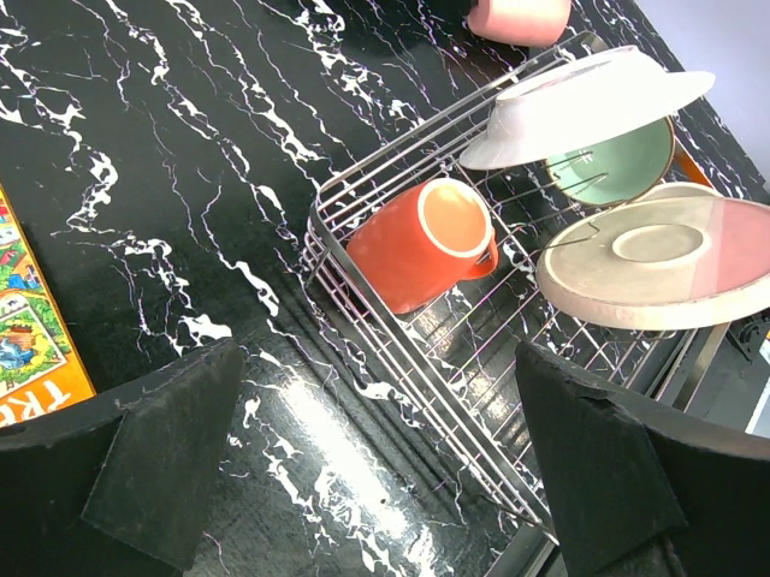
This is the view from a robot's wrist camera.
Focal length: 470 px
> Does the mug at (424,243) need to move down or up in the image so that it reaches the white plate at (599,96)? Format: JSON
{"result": "up"}
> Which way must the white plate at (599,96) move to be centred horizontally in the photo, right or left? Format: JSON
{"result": "left"}
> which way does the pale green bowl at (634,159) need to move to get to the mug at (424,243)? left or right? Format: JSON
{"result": "left"}
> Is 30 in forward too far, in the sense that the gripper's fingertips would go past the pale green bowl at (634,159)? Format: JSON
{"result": true}
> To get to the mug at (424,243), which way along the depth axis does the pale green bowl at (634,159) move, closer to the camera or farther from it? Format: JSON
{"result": "closer"}
